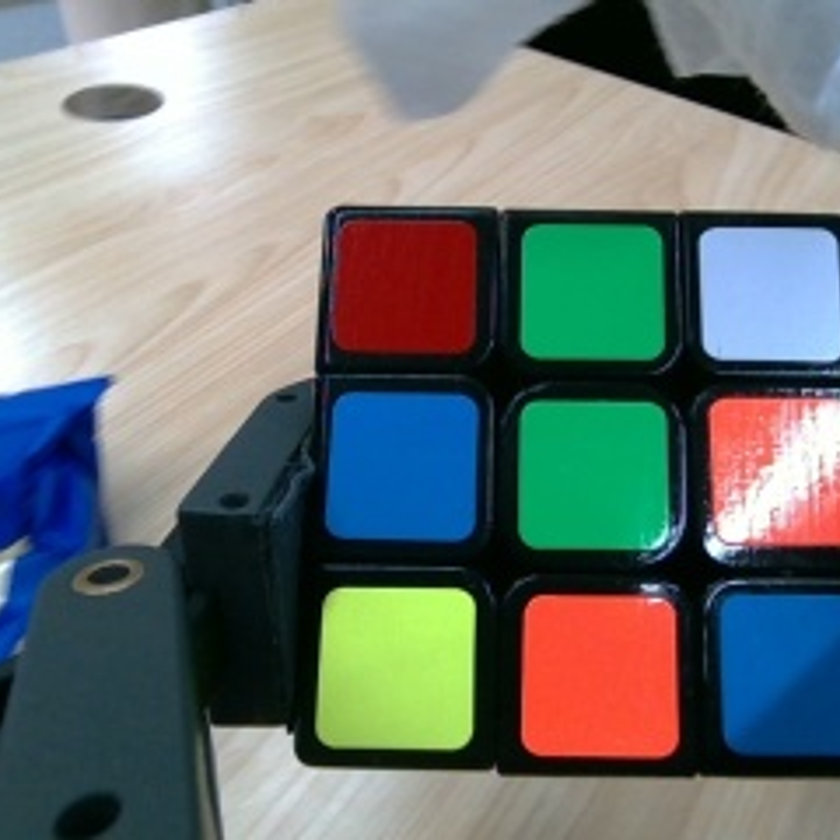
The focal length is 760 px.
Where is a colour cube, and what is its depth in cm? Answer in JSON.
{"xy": [589, 593], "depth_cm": 8.2}
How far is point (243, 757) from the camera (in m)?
0.17
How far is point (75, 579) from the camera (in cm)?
7.0
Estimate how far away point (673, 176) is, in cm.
39.6
